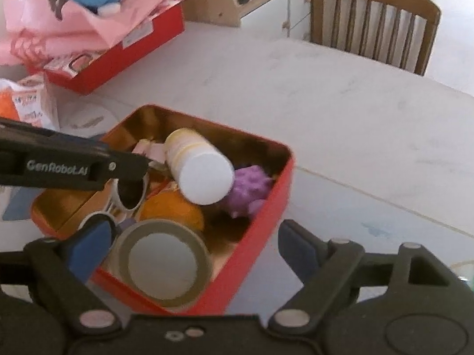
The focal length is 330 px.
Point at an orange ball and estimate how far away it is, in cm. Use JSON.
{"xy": [172, 206], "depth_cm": 26.4}
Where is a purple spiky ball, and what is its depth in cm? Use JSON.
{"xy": [249, 191], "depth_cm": 27.6}
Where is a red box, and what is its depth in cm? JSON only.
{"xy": [123, 58], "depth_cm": 56.4}
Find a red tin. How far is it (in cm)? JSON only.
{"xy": [274, 199], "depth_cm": 26.0}
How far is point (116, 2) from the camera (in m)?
0.494
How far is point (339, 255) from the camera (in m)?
0.083
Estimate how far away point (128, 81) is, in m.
0.542
